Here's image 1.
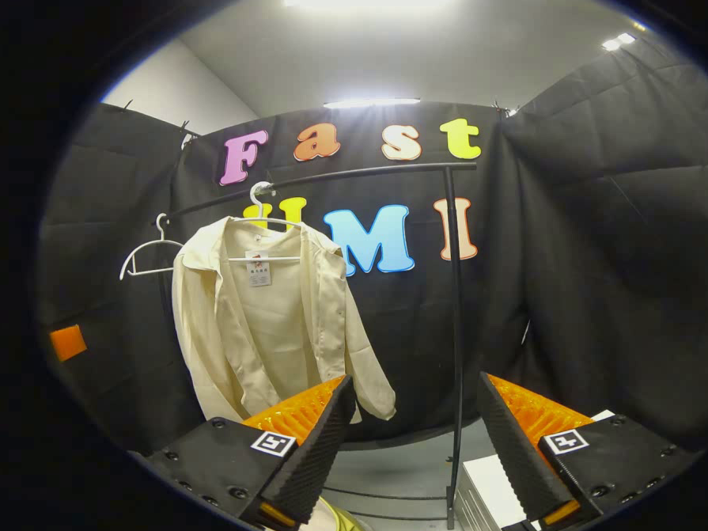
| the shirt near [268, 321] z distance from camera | 599 millimetres |
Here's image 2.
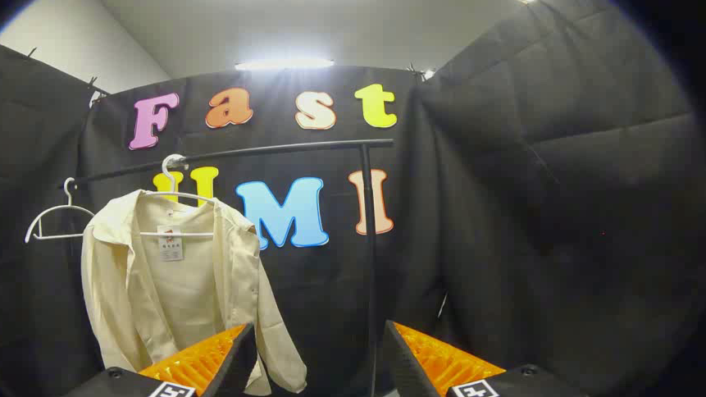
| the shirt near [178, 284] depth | 484 millimetres |
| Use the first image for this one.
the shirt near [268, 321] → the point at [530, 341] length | 1142 millimetres |
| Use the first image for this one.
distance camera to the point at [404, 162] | 1152 millimetres |
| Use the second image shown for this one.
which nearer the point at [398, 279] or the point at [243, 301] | The point at [243, 301] |
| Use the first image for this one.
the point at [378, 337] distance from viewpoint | 1157 millimetres |
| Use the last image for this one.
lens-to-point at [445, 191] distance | 1191 millimetres |
